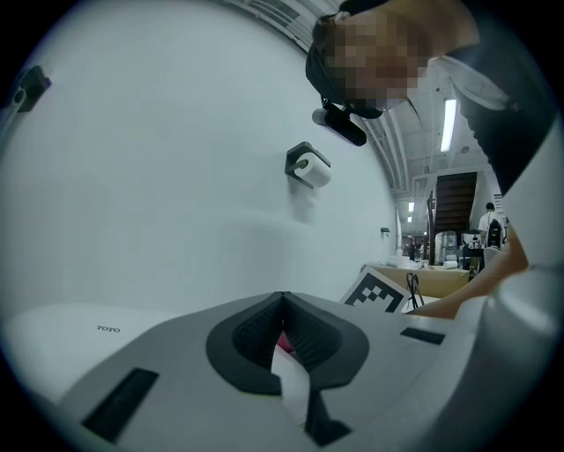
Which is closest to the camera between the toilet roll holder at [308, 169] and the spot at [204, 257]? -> The spot at [204, 257].
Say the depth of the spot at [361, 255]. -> 96.7 centimeters.
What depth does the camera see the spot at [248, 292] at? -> 35.0 centimeters.
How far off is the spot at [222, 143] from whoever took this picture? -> 32.0 centimeters.
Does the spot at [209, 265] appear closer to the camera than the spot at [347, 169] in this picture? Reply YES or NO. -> YES.
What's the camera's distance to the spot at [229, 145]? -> 33.4 centimeters.
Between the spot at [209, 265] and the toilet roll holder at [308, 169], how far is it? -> 39.5 centimeters.
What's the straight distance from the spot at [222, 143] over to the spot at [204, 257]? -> 30.8 centimeters.
